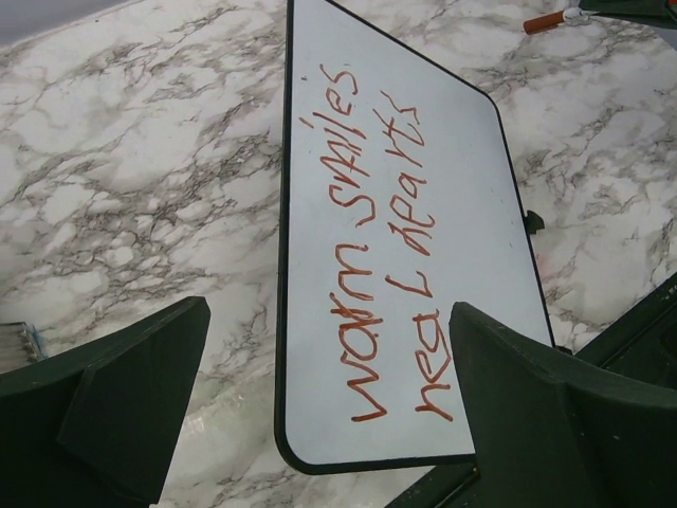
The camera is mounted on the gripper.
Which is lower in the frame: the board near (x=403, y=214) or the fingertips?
In the frame, the fingertips appear lower than the board near (x=403, y=214).
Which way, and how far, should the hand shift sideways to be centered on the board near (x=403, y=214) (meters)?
Looks like 0.060 meters right.
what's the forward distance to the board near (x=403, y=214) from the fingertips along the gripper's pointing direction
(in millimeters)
Estimated 175 millimeters.
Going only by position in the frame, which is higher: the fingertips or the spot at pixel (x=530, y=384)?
The fingertips are higher in the frame.
